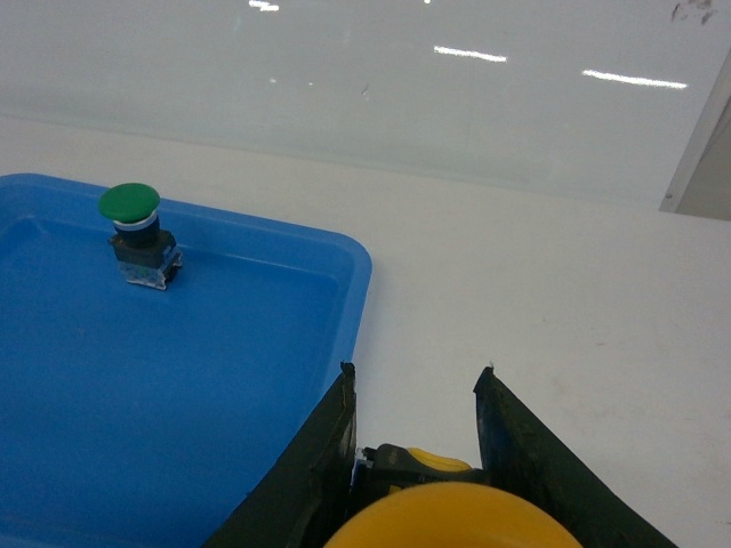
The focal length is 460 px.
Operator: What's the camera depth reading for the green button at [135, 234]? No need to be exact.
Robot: 31 cm.
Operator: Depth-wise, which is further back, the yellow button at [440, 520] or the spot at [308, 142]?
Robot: The spot at [308, 142].
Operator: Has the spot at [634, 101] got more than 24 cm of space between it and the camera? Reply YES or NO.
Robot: YES.
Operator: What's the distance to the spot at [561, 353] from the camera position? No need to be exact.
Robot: 36 cm.
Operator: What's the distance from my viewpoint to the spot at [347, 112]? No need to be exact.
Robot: 49 cm.
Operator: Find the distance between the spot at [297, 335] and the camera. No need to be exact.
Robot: 33 cm.
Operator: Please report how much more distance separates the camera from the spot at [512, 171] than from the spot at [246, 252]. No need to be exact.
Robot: 15 cm.
